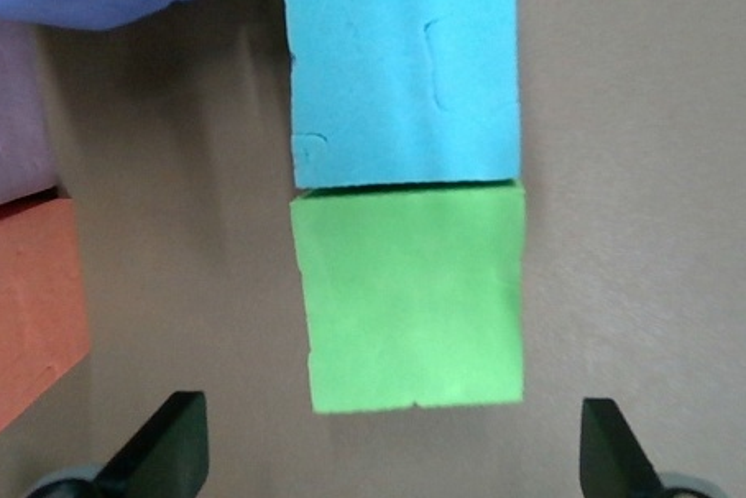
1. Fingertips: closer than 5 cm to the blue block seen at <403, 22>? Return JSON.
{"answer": false}
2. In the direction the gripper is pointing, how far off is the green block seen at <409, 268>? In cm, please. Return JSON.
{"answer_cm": 0.6}
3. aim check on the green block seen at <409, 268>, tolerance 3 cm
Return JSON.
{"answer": false}
